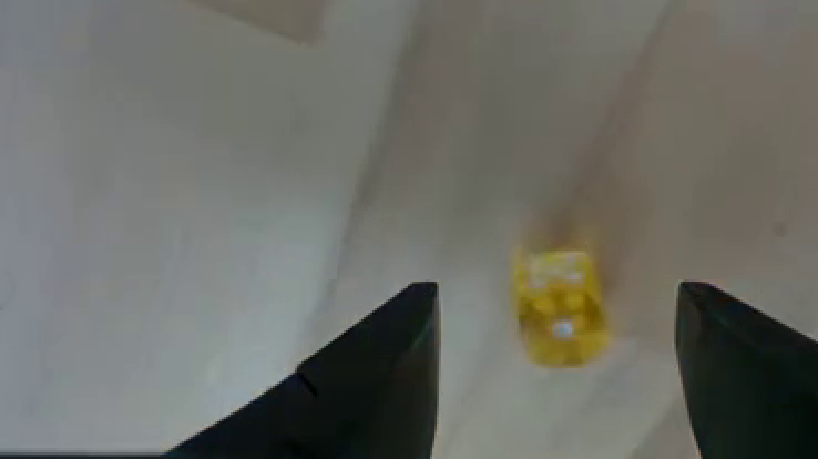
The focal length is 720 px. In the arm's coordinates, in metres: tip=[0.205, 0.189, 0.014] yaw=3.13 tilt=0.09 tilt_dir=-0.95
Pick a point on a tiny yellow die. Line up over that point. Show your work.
Tiny yellow die: pixel (564, 333)
Where the gripper would land: (548, 270)
Offset right in the image ≈ 0.002 m
Offset up in the image ≈ -0.012 m
Image right, in the arm's axes = (cos(yaw), sin(yaw)) = (cos(3.13), sin(3.13)) = (-1.000, 0.012)
Image up, in the arm's axes = (-sin(yaw), cos(yaw)) = (-0.012, -1.000)
Move = offset right × image right + offset up × image up = 0.002 × (-1.000, 0.012) + (-0.012) × (-0.012, -1.000) = (-0.002, 0.012) m
Target = tip + move = (0.205, 0.189) + (-0.002, 0.012) = (0.203, 0.201) m
Length of the move = √((-0.002)² + 0.012²) = 0.012 m
Lined up before moving (within 0.02 m)? 0.012 < 0.02, so yes
